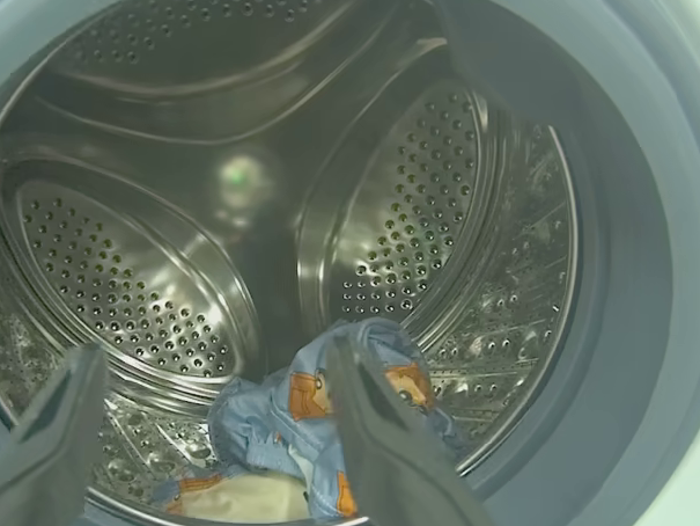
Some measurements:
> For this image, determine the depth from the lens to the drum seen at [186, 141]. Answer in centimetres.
It's about 46.9 centimetres away.
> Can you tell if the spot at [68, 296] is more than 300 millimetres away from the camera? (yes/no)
Yes.
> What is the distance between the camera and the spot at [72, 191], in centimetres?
The camera is 47.4 centimetres from the spot at [72, 191].
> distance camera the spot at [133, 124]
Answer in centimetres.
Around 45.2 centimetres.
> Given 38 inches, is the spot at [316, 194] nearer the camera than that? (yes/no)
Yes.
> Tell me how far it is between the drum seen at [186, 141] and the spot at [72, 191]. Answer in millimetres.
It's about 117 millimetres.
